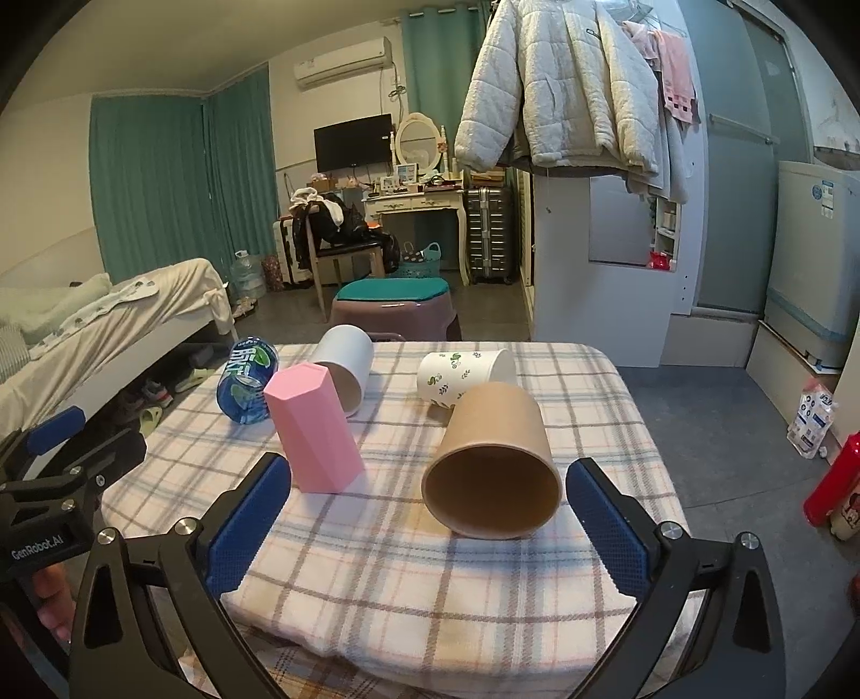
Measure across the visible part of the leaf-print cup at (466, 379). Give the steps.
Actual span: about 9.8 cm
Opposite edges: (416, 381), (516, 378)
Span in pixels = sqrt((516 - 416)^2 + (381 - 378)^2) = 100 px
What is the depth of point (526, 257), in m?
2.014
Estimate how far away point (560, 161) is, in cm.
82.0
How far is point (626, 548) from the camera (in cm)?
6.1
